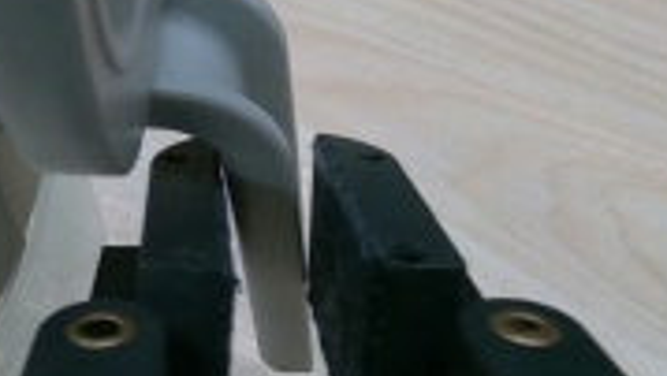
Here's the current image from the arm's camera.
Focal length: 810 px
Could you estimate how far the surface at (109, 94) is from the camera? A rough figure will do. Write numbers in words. six centimetres
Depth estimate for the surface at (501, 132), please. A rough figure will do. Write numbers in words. twenty centimetres
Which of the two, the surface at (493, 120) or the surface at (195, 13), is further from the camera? the surface at (493, 120)
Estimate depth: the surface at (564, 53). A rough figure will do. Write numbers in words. twenty-two centimetres
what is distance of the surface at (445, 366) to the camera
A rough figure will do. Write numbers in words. eight centimetres
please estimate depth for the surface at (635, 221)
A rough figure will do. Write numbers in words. nineteen centimetres
